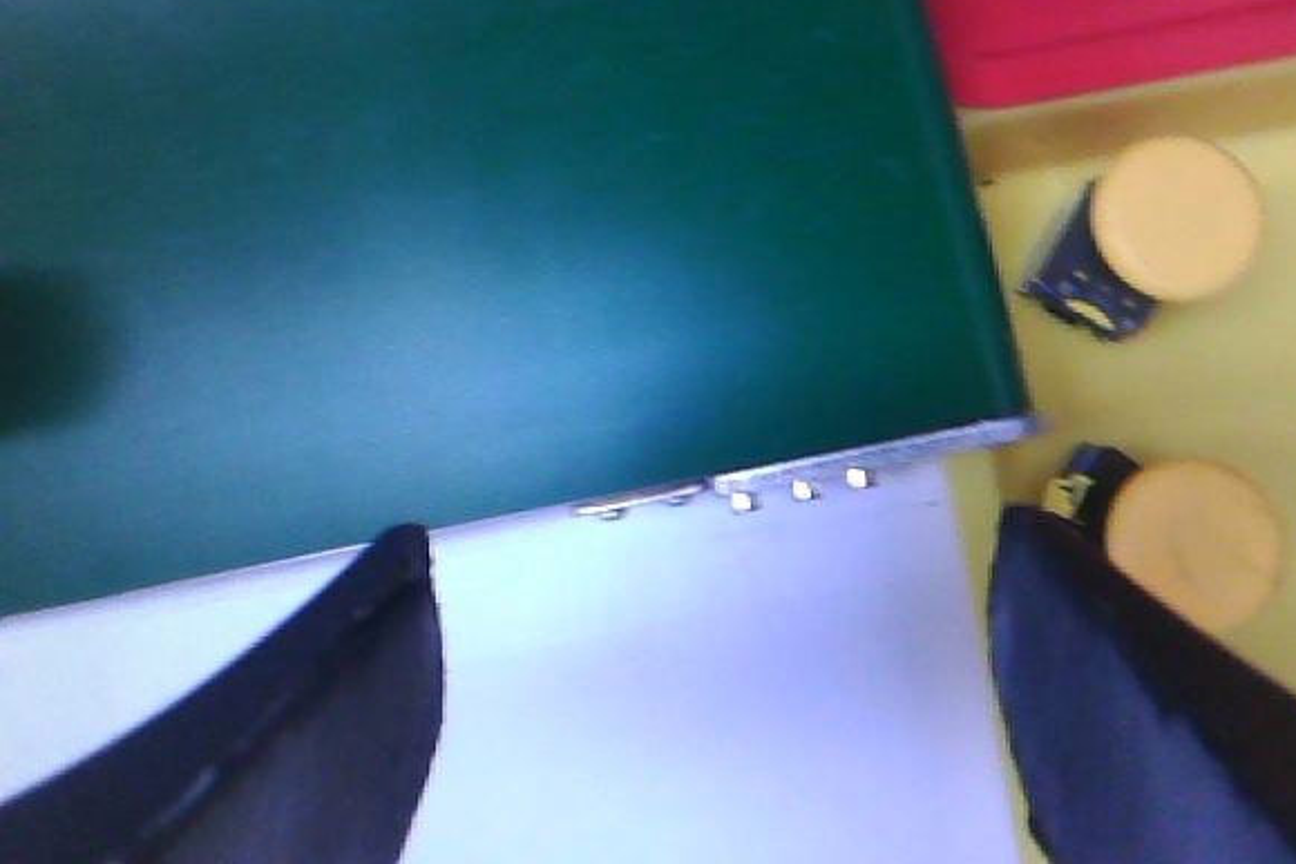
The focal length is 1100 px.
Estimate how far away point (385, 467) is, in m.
0.252
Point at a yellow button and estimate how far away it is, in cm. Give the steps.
Pixel: (1178, 215)
Endpoints: (1117, 158), (1237, 278)
Size in the image = √((1237 − 1117)² + (278 − 158)²) = 170 px
True size ≈ 3.8 cm
Distance = focal length × true size / size in the image = 1100 × 3.8 / 170 = 24.6 cm
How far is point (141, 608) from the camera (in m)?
0.316
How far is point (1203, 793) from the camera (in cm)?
7.1
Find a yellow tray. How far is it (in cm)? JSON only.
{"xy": [1292, 378], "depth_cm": 32.2}
